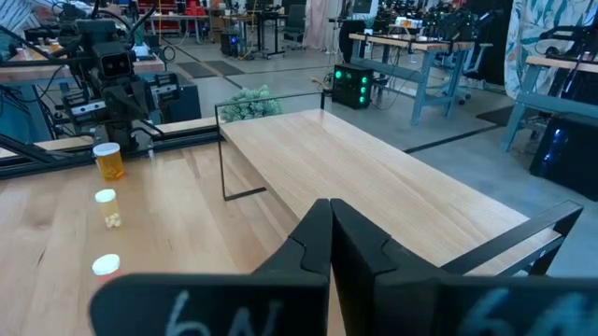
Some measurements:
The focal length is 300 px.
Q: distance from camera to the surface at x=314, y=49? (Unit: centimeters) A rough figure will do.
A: Maybe 611cm.
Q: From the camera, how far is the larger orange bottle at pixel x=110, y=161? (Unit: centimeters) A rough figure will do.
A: About 60cm.
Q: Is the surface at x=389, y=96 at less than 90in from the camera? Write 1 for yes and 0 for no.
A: 0
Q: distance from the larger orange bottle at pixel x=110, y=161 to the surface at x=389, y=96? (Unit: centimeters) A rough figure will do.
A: Just about 427cm.
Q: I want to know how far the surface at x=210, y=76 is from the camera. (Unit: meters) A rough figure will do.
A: 4.75m, roughly.
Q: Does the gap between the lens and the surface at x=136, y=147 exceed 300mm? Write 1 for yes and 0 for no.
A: 1
